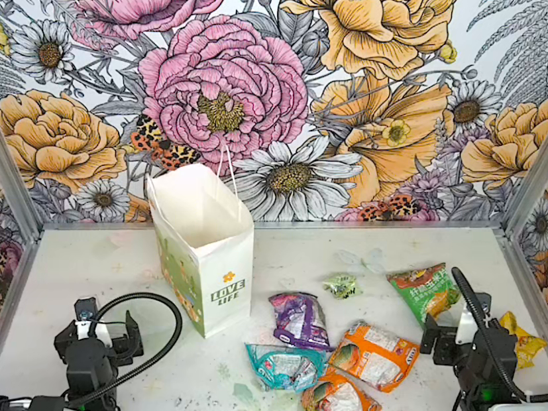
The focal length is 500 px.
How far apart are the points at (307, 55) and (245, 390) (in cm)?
64.7
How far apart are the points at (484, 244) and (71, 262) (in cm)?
98.2
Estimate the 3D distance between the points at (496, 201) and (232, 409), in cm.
82.6
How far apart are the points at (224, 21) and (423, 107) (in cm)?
43.9
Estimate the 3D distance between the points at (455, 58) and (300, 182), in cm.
40.5
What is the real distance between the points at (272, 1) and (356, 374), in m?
0.690
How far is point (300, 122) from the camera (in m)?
1.060
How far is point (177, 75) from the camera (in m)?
0.979
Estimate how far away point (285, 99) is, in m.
1.020
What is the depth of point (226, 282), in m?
0.929
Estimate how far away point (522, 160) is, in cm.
114.3
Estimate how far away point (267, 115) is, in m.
1.045
